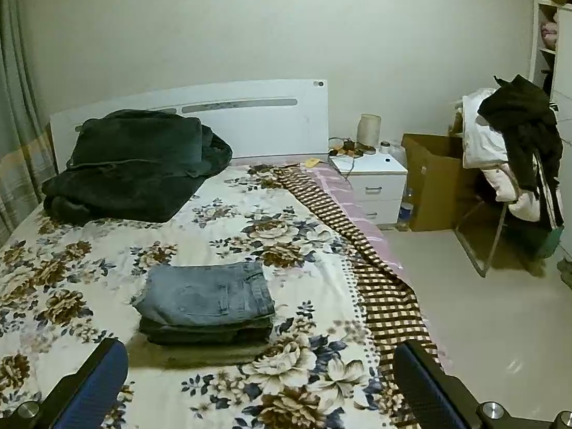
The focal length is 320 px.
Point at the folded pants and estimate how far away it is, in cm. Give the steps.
Pixel: (207, 299)
Edge pixels: (134, 306), (273, 301)
Size in pixels = √((273 - 134)² + (306 - 301)²) = 139 px
Physical size ≈ 33.8 cm
Distance = focal length × physical size / size in pixels = 320 × 33.8 / 139 = 77.8 cm
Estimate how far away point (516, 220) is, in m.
1.700
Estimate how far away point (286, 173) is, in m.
1.813
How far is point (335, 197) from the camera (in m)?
1.574
